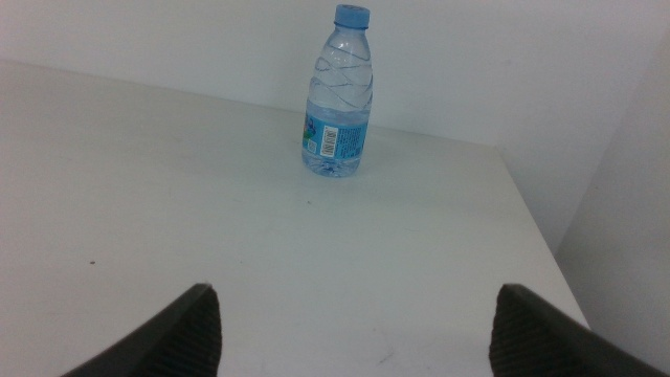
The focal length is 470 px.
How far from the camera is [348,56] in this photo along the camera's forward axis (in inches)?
17.35

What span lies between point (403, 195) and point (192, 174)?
0.215m

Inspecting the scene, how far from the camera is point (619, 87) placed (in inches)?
23.81

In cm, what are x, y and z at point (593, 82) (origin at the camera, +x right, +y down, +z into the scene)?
(32.7, -13.4, 60.4)

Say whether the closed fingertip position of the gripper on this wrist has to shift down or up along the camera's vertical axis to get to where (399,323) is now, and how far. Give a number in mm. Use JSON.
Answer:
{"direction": "down", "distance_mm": 63}

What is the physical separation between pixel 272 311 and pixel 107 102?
376 millimetres

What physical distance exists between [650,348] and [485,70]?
1.200 feet

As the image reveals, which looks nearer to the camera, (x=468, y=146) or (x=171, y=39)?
(x=171, y=39)

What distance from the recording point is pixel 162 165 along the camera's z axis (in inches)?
18.27

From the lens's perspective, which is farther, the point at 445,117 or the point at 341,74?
the point at 445,117

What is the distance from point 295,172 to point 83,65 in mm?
343

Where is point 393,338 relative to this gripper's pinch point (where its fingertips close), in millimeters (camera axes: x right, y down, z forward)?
(32, 69, 199)

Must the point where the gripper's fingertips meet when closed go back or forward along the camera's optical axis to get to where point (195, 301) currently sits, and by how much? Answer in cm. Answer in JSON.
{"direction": "back", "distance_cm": 1.7}

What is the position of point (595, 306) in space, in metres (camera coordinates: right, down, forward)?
(0.336, 0.152, 0.615)

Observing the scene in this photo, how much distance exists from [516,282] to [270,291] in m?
0.211

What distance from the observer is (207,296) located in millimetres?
105

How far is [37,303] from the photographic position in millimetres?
298

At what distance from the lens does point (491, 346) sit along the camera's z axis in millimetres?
120

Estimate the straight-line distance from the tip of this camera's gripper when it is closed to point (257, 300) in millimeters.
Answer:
225

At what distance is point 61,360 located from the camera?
267mm

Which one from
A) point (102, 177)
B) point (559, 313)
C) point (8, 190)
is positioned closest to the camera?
point (559, 313)

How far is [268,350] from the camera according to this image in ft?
0.964

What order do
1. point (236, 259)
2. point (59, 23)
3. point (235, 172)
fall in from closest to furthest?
point (236, 259)
point (235, 172)
point (59, 23)

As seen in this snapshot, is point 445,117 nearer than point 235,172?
No

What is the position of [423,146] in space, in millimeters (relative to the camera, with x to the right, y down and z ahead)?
(116, -55, 620)

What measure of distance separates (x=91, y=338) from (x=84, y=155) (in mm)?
230

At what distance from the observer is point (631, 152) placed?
595mm
